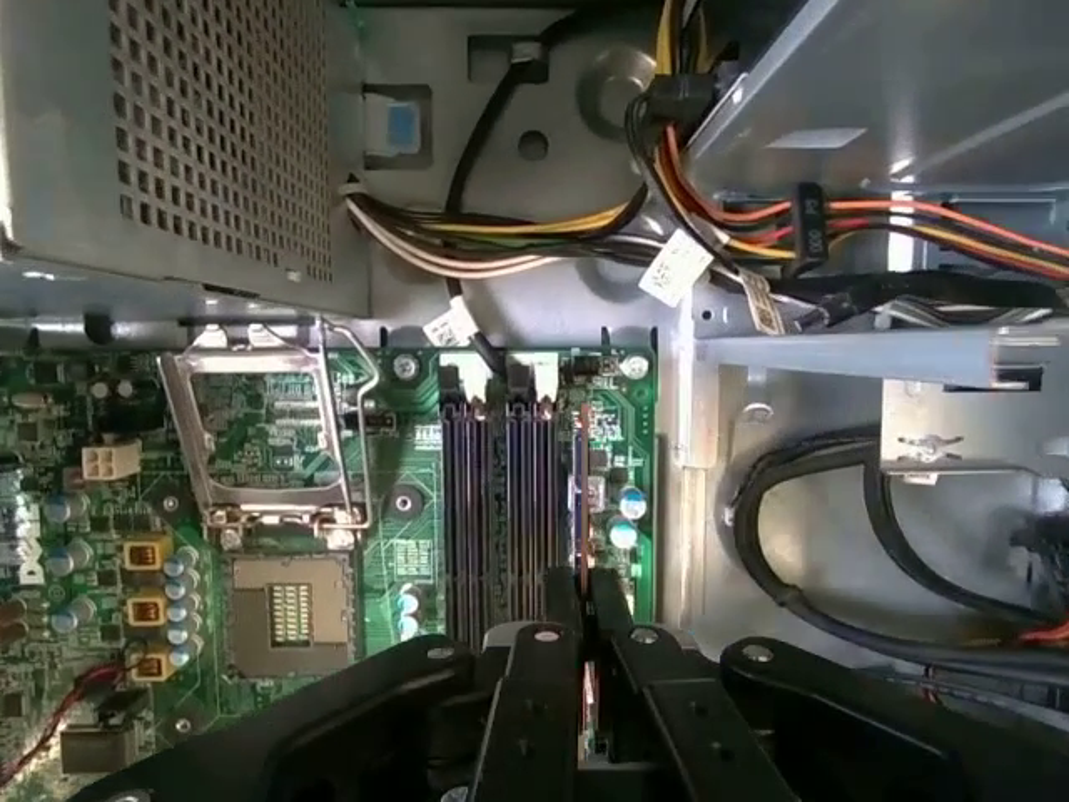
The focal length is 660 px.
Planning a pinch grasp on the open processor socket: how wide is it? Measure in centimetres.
roughly 4.0cm
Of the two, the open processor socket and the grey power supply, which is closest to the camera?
Should be the grey power supply.
